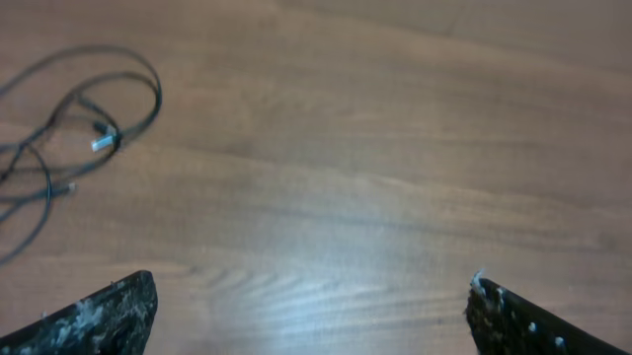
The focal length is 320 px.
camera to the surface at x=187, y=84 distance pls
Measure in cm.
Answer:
around 51.7 centimeters
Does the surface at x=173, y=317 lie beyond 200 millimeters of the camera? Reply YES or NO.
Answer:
YES
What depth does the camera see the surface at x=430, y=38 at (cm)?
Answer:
around 67.6 centimeters
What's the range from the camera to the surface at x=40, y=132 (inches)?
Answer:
around 17.3 inches
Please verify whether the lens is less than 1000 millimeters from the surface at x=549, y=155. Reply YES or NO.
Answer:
YES
